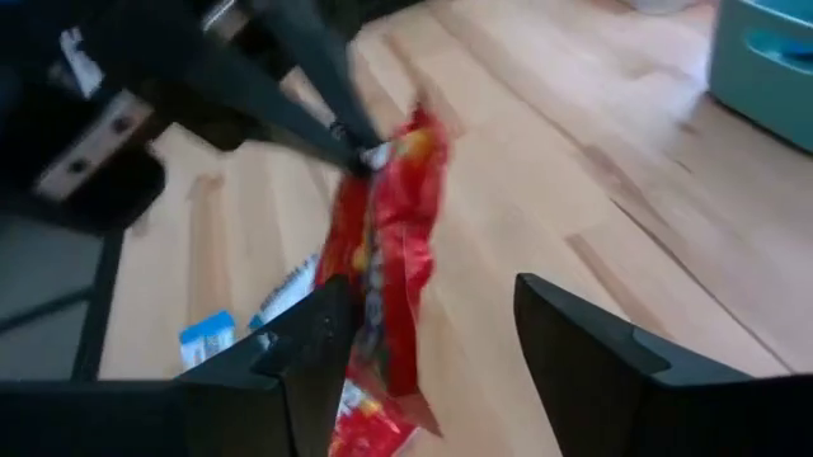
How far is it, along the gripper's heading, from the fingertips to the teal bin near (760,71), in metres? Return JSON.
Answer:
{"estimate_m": 0.18}
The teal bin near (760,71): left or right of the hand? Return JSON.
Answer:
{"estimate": "right"}
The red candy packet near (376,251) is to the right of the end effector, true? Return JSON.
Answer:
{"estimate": false}
